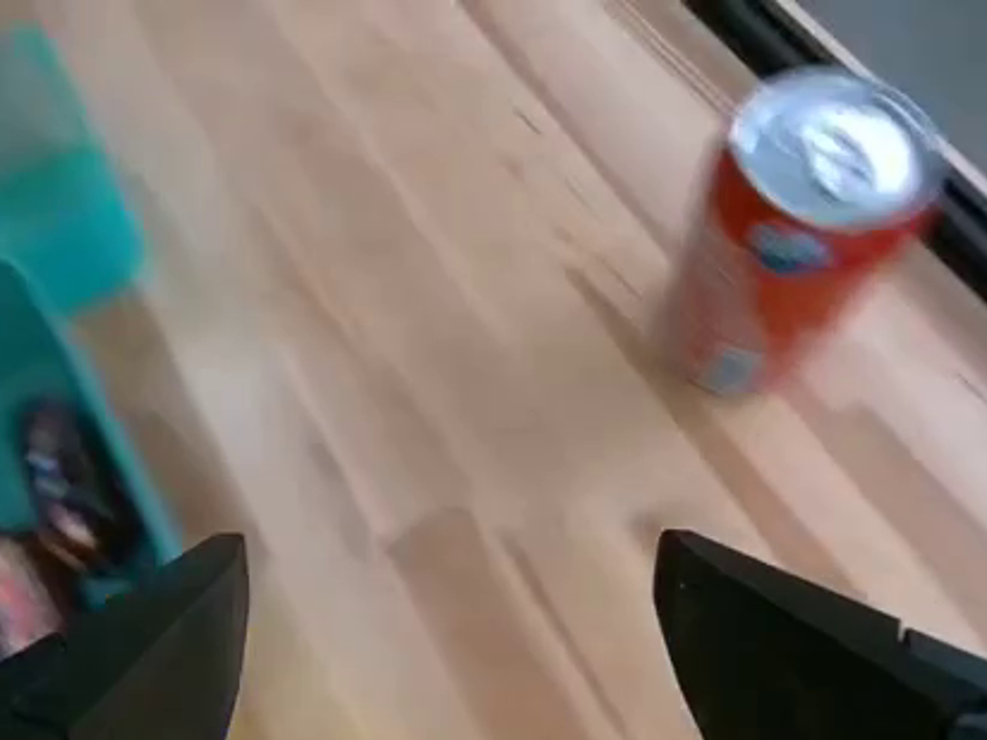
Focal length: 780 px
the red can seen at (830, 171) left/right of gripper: right
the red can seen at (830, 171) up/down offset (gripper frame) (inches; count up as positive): 1.9
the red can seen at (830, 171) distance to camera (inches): 8.9
